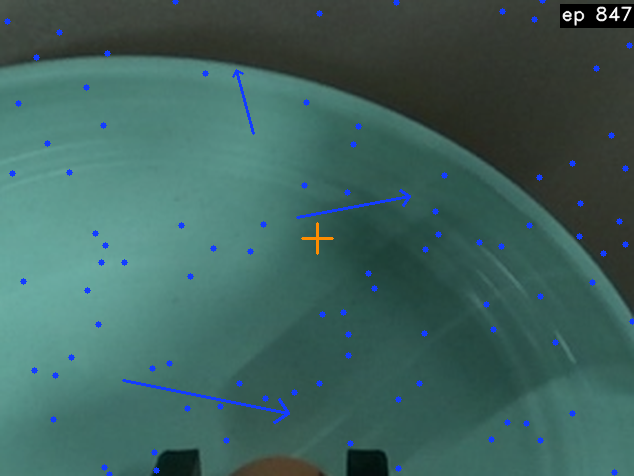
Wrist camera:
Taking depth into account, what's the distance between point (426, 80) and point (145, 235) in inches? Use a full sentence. Point (426, 80) and point (145, 235) are 2.3 inches apart.
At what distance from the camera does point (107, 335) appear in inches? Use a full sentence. From where the picture was taken, point (107, 335) is about 6.3 inches away.
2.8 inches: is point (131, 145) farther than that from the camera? yes
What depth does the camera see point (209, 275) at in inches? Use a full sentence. In camera coordinates, point (209, 275) has a depth of 6.2 inches.
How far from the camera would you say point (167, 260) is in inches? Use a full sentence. The depth of point (167, 260) is 6.2 inches.
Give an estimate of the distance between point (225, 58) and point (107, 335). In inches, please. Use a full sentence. The distance separating point (225, 58) and point (107, 335) is roughly 2.2 inches.
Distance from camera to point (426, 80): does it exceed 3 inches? yes
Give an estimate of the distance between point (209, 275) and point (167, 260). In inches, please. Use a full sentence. A straight line from point (209, 275) to point (167, 260) would be 0.3 inches long.
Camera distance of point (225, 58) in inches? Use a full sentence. The distance between the lens and point (225, 58) is 6.1 inches.
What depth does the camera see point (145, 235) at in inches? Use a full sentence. The distance from the camera to point (145, 235) is 6.1 inches.
